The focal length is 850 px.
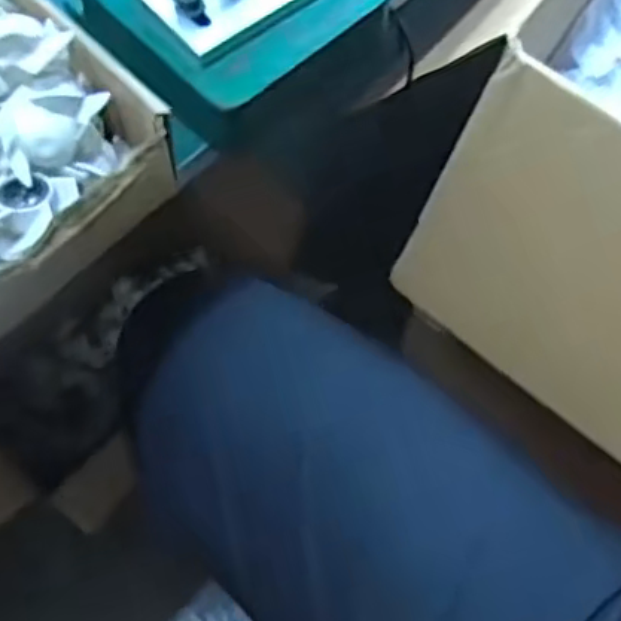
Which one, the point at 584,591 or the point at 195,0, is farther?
the point at 584,591

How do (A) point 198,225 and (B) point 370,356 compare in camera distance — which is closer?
(B) point 370,356

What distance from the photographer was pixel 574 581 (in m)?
0.483

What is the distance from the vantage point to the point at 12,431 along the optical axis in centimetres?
101.6

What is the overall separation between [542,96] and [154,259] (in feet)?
2.600

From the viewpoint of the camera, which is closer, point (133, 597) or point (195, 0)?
point (195, 0)

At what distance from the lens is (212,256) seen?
4.110 feet

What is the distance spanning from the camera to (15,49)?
38.1 centimetres

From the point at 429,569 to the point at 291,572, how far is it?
8.0 centimetres

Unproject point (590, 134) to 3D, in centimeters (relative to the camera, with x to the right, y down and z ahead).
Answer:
(16.2, -10.2, 48.2)

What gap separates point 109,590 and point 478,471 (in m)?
0.661

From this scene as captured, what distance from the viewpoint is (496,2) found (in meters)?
0.569

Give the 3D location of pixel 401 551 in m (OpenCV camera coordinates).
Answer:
(0.051, 0.134, 0.479)

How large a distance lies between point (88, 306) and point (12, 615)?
1.257ft

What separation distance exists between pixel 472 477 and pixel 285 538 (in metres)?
0.115

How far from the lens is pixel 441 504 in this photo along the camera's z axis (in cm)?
48.9

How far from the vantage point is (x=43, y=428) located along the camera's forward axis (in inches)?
41.51

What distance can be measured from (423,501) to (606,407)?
154 millimetres

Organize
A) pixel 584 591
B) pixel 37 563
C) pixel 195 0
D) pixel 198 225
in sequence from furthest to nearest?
1. pixel 198 225
2. pixel 37 563
3. pixel 584 591
4. pixel 195 0

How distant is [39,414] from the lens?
1.054m

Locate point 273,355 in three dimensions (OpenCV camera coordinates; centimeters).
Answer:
(-2.2, 2.6, 50.3)

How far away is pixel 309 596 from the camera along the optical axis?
49.5 cm

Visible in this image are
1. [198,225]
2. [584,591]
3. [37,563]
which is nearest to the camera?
[584,591]
